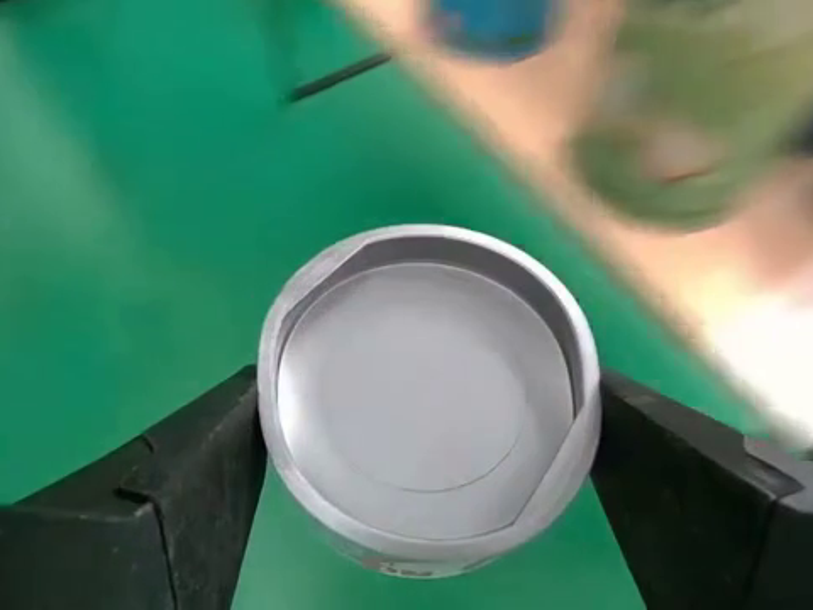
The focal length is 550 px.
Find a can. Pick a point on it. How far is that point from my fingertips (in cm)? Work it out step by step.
Where the fingertips would meet: at (441, 401), depth ~ 10.9 cm
Can: at (497, 27), depth ~ 24.0 cm
Forward = object depth - fingertip depth = 24.0 - 10.9 = 13.1 cm
Right of the fingertips ~ 3.7 cm
Down from the fingertips ~ -14.0 cm
Distance = sqrt(forward**2 + right**2 + down**2) = sqrt(13.1**2 + 3.7**2 + (-14.0)**2) = 19.5 cm
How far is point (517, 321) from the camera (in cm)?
10.8
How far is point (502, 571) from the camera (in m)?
0.27
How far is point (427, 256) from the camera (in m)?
0.11
